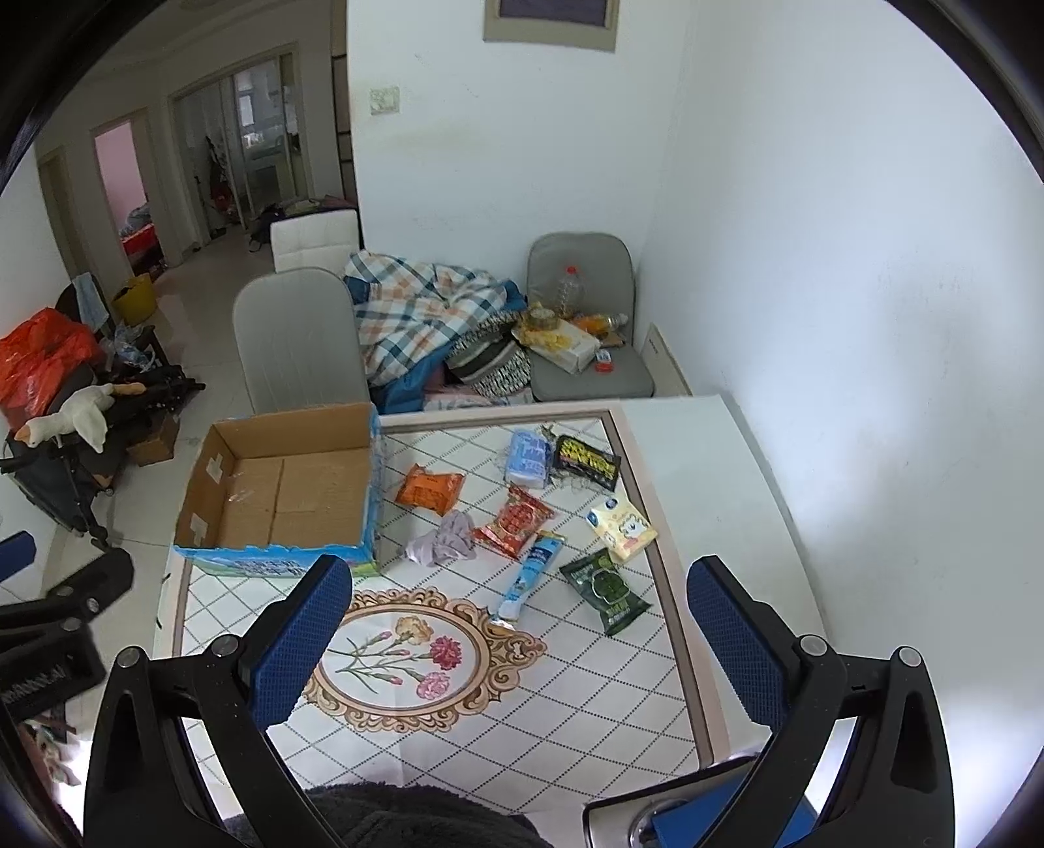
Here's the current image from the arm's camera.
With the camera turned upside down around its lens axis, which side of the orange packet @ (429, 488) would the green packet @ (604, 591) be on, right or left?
left
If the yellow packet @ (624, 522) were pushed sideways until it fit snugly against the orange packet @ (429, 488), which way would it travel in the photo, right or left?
left
